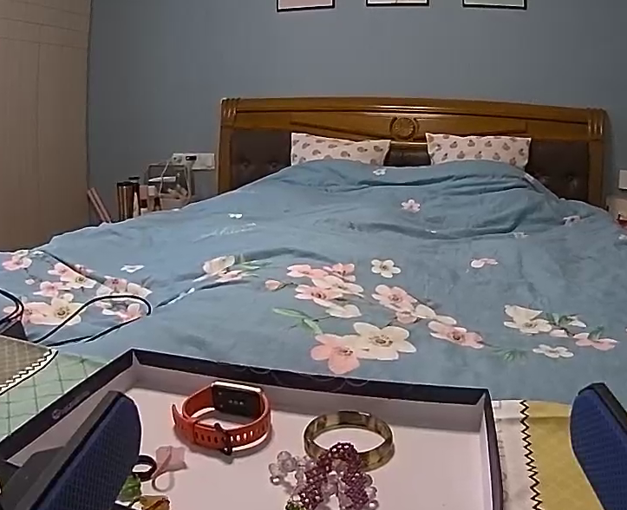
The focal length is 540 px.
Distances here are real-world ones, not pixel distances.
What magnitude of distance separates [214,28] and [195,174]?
77.4cm

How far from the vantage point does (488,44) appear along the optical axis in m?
2.18

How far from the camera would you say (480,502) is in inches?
11.36

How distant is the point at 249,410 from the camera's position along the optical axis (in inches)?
15.33

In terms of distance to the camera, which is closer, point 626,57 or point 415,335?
point 415,335

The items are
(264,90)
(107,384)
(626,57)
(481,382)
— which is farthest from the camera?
(264,90)

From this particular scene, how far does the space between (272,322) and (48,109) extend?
247.6cm

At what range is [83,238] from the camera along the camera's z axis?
1.34m

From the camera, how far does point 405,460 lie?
33.8 centimetres

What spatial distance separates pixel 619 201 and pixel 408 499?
2307mm

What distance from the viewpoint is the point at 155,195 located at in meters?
2.61

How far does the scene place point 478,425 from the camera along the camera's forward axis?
1.207ft

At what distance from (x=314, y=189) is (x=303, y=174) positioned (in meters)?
0.15

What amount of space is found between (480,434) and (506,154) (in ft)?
6.15

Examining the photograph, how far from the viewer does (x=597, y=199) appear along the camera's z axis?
2083mm

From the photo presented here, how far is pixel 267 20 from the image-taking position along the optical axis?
2457 mm

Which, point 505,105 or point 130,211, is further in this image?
point 130,211

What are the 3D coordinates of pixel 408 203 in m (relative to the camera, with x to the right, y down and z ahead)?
(0.336, -0.182, 1.855)

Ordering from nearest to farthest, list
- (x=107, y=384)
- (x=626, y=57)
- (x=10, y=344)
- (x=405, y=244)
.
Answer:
(x=107, y=384) < (x=10, y=344) < (x=405, y=244) < (x=626, y=57)

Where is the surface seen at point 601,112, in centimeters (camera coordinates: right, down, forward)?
(127.3, -63.7, 206.2)

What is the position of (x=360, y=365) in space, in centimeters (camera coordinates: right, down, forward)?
(5.5, 13.1, 62.2)

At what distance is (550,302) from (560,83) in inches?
62.81

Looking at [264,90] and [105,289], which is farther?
[264,90]
